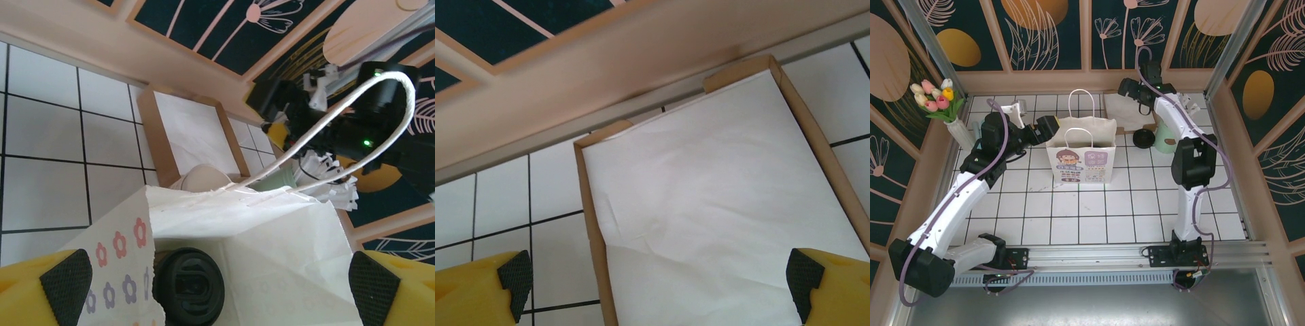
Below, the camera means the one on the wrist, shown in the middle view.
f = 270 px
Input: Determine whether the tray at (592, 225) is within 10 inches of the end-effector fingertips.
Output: yes
